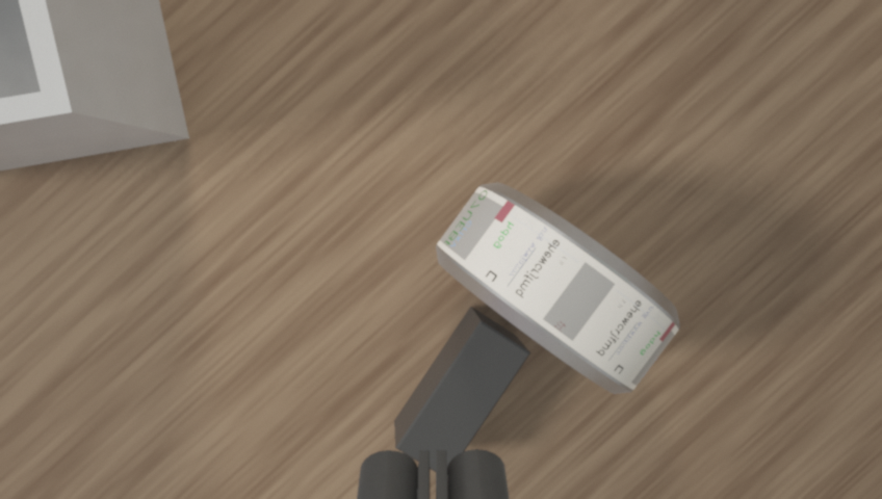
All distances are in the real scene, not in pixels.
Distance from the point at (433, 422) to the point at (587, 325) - 8.3 cm
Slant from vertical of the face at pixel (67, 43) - 0°
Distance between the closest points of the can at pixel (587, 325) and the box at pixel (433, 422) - 0.8 cm
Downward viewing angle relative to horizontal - 82°
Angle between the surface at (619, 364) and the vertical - 62°
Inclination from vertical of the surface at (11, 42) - 90°
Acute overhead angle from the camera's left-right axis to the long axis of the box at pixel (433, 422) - 56°
